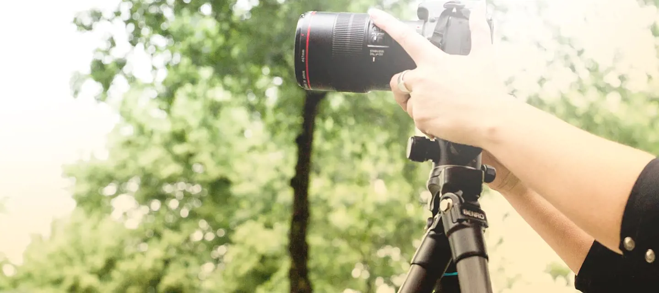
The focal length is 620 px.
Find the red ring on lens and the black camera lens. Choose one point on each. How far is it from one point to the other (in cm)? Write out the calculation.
Red ring on lens: at (308, 51), depth ≈ 65.3 cm
Black camera lens: at (347, 53), depth ≈ 63.7 cm
Difference in the image plane ≈ 4.2 cm
Depth difference = 65.3 − 63.7 = 1.6 cm
Distance = √(difference in the image plane² + depth difference²) = √(4.2² + 1.6²) = 4.5 cm
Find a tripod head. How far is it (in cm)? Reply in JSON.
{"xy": [450, 161], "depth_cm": 52.0}
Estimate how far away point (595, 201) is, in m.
0.434
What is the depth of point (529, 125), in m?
0.461
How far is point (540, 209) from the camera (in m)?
0.593
